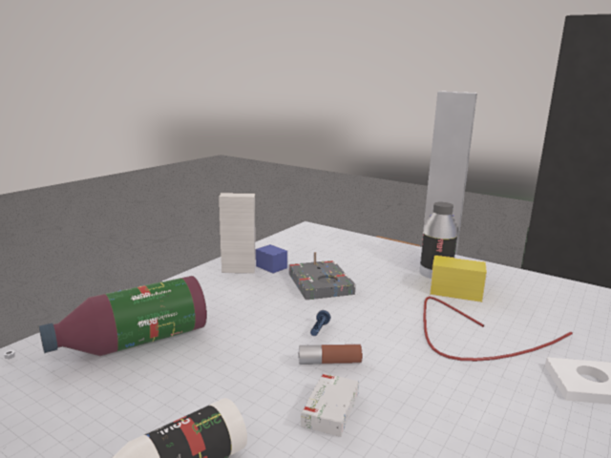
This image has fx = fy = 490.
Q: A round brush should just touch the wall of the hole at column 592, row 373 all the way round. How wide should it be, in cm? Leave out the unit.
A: 3
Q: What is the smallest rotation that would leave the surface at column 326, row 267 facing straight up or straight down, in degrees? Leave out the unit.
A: 0
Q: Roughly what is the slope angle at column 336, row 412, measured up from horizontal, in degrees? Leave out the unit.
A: 0
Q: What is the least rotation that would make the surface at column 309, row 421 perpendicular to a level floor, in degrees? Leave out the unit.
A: 0
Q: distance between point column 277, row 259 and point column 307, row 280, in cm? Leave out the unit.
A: 8
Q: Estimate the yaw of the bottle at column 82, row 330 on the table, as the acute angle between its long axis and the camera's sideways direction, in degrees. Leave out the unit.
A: 34
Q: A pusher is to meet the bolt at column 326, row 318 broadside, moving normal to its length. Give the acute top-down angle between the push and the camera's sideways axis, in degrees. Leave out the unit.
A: 18
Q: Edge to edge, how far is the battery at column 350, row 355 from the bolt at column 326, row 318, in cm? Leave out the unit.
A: 4
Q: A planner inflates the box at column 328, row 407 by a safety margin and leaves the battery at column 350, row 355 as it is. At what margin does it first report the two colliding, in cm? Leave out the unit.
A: 3
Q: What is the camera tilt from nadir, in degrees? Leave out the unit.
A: 72
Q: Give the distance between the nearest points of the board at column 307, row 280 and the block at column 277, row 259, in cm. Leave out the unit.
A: 2
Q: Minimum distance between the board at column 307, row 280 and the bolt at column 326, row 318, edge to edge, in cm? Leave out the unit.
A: 6
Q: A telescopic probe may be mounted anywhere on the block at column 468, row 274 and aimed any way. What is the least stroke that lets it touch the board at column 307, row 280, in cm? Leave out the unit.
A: 11
